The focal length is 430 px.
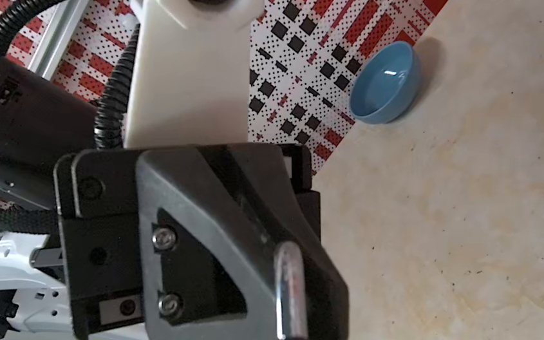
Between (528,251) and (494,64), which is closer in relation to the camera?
(528,251)

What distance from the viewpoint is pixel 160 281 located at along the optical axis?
141 mm

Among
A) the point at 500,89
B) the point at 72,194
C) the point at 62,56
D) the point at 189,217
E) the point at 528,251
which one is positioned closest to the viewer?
the point at 189,217

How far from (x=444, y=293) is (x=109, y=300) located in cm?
35.9

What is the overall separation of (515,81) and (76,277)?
0.481 meters

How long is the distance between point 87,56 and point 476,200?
55.0cm

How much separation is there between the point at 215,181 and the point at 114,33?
575 millimetres

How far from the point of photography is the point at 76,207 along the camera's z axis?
0.147m

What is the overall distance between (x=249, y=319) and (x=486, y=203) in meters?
0.397

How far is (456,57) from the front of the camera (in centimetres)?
57.1

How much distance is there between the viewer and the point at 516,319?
35.5 centimetres

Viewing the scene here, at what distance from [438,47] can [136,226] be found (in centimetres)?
56.6

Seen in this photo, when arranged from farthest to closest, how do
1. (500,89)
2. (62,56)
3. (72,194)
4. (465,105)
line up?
(62,56) > (465,105) > (500,89) > (72,194)

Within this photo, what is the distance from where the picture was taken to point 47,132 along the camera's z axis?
208 mm

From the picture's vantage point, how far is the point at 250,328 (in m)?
0.105

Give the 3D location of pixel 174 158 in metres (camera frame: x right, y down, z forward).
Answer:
(-0.032, -0.003, 0.144)

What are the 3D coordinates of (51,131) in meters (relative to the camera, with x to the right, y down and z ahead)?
(-0.103, -0.016, 0.209)

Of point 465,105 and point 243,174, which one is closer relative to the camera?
point 243,174

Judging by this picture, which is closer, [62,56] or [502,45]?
[502,45]

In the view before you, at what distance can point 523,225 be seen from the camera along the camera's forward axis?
0.389 m

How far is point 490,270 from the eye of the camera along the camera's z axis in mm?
395

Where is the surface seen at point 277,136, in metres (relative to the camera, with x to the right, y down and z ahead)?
(0.012, -0.051, 0.755)

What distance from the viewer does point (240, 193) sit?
0.471 feet
